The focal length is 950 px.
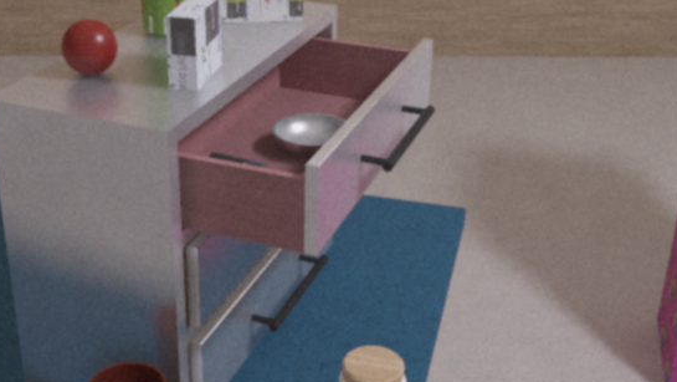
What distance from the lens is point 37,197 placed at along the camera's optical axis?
3.047 feet

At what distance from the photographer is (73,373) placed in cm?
101.7

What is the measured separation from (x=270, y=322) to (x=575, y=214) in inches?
76.56

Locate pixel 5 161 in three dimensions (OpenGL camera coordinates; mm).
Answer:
(-327, 29, -924)

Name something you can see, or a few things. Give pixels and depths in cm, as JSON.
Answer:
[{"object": "bowl", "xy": [306, 132], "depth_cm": 110.3}]

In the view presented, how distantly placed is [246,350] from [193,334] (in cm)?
13.3

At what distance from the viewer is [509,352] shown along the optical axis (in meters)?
2.24

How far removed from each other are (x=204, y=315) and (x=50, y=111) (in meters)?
0.26

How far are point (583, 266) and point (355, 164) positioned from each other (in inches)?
70.42

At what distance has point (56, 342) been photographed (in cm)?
100.7

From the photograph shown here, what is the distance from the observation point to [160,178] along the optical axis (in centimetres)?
86.6

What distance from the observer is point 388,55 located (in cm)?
118.1

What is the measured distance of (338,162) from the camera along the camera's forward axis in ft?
2.91

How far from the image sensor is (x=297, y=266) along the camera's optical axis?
3.989 feet

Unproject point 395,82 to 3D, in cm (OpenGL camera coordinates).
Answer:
(6.2, 11.7, -103.1)
